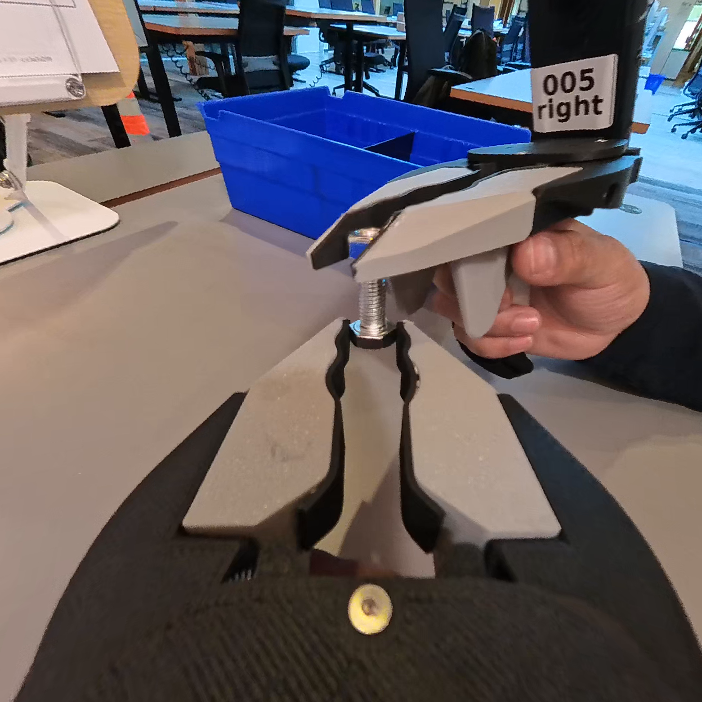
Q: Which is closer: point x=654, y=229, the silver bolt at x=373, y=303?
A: The nearer one is the silver bolt at x=373, y=303.
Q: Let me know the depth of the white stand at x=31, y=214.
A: Its depth is about 392 mm.
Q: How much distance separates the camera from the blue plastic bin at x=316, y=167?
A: The blue plastic bin at x=316, y=167 sits about 330 mm away.
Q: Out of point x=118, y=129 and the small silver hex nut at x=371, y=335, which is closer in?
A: The small silver hex nut at x=371, y=335, it seems.
